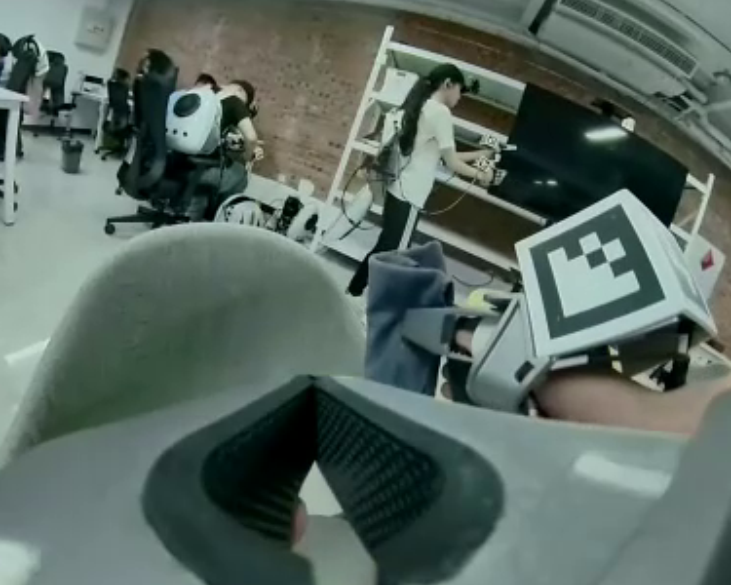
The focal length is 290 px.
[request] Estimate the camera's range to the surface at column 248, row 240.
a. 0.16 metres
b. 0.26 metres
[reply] b.
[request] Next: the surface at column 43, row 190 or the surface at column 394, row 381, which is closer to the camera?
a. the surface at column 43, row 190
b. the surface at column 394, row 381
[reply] b.
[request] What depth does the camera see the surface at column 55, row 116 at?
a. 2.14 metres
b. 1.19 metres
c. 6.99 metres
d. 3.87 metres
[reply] a.
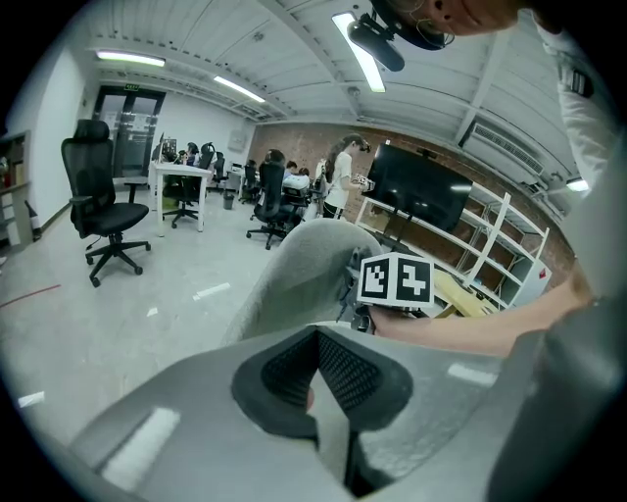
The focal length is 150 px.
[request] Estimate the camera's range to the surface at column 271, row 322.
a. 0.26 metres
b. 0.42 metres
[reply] a.
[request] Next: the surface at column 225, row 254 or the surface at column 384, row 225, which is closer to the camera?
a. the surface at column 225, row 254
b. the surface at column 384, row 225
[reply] a.
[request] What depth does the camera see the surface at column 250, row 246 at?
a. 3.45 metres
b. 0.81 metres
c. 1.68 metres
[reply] c.
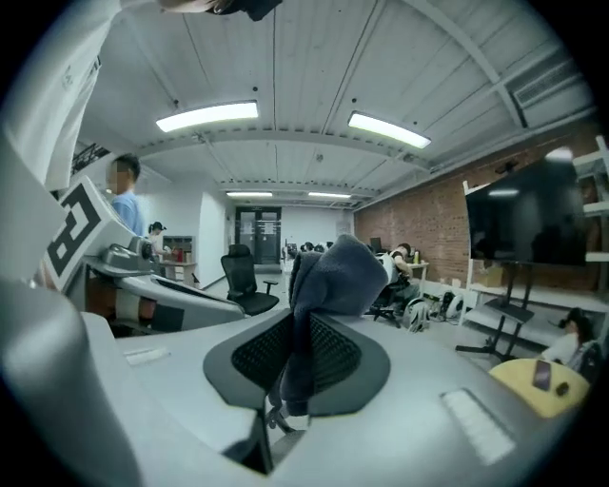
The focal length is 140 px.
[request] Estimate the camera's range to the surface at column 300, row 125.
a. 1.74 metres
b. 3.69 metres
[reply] a.
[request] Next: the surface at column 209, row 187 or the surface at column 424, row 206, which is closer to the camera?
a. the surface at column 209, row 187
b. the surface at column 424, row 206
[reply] b.
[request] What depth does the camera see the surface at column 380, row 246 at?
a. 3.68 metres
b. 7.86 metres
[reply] a.
